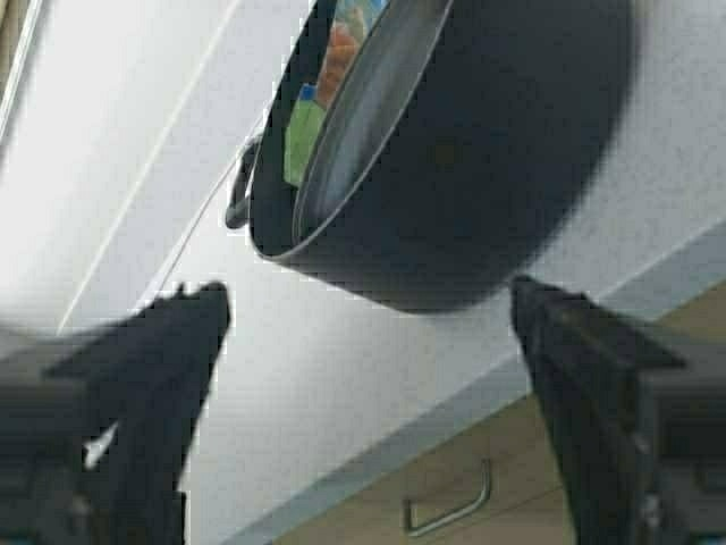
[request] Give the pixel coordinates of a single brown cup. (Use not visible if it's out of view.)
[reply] not visible
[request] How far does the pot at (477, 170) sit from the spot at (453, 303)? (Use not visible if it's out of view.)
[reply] 85 mm
